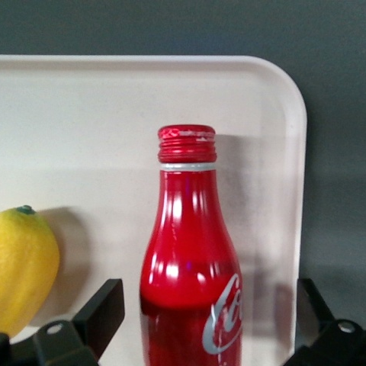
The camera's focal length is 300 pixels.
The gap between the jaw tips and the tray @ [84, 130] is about 0.115 m.
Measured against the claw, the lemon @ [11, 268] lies left.
